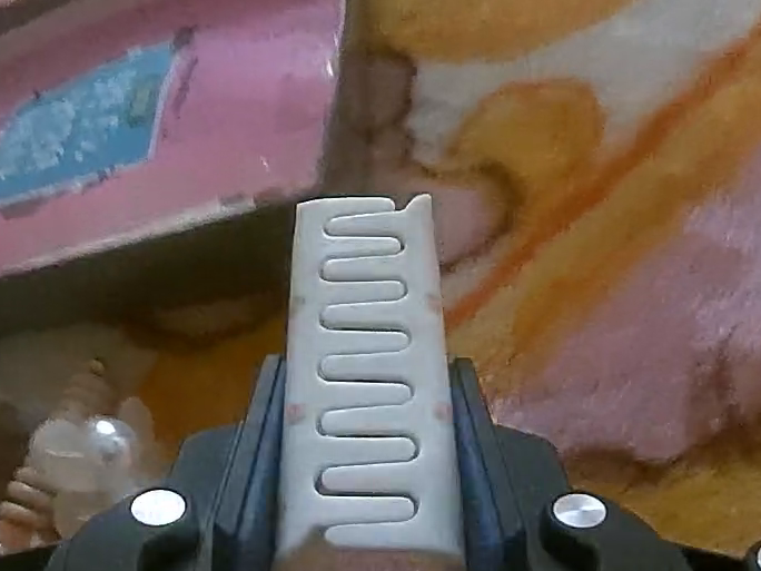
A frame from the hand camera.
The white comb clip has a width of 0.025 m.
Seen from the camera, the white comb clip lies at a depth of 0.092 m.
